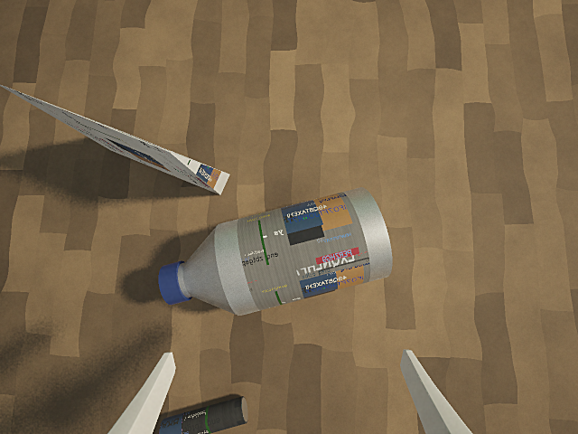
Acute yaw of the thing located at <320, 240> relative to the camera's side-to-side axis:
14 degrees
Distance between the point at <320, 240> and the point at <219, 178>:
10.9 cm
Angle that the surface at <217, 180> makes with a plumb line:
0 degrees
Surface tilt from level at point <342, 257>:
20 degrees
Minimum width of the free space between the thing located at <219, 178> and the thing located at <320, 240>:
3.3 cm
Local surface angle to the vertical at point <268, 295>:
47 degrees
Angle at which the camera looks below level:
81 degrees
